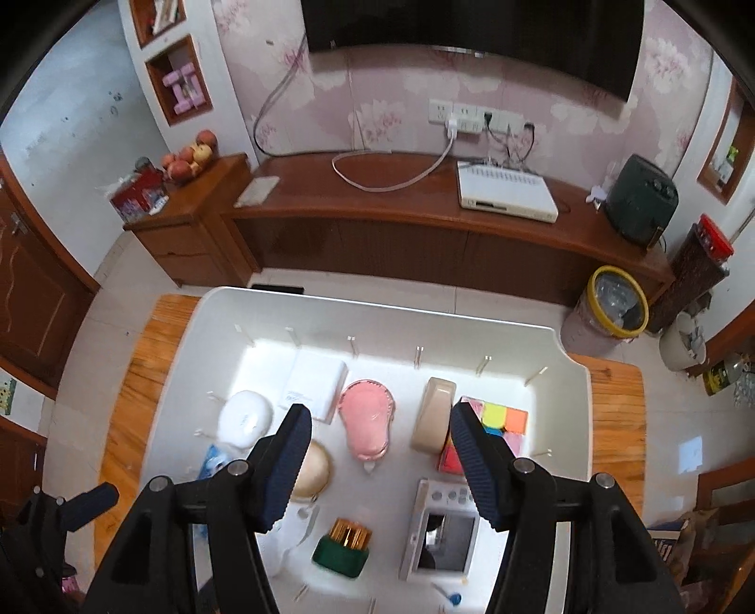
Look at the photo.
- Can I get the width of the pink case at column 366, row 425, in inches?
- 1.6 inches.
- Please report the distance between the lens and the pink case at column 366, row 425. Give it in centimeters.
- 23.0 centimeters.
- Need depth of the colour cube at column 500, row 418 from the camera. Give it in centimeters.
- 18.9 centimeters.
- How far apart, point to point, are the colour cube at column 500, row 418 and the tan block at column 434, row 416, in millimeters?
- 49 millimeters.
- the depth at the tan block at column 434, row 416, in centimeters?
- 20.8 centimeters.
